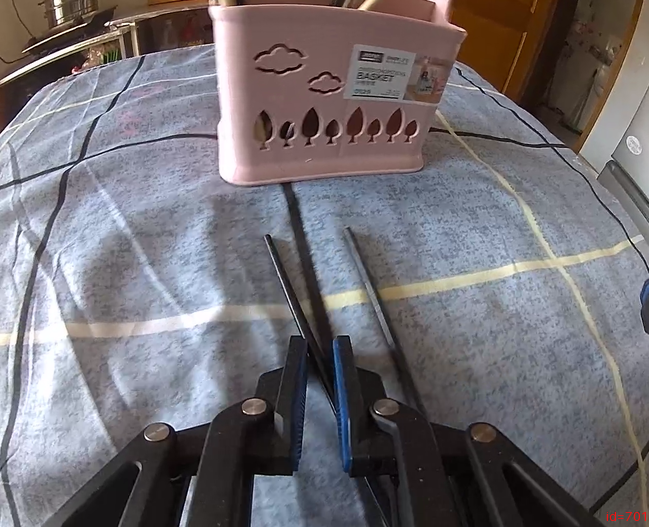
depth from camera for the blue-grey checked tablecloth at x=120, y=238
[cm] 14.7 cm
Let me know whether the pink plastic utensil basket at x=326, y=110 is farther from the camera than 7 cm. yes
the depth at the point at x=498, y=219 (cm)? 19.5 cm
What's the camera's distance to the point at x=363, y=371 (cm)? 9.9 cm
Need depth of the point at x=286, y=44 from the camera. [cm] 12.8 cm
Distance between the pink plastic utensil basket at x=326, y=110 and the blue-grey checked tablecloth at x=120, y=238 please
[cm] 13.7 cm
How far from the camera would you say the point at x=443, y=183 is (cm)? 20.9 cm
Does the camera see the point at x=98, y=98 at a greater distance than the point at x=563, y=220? yes
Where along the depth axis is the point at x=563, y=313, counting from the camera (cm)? 15.2 cm
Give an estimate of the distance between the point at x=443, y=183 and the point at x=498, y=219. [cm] 4.7 cm
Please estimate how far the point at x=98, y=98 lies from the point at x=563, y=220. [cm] 49.6 cm
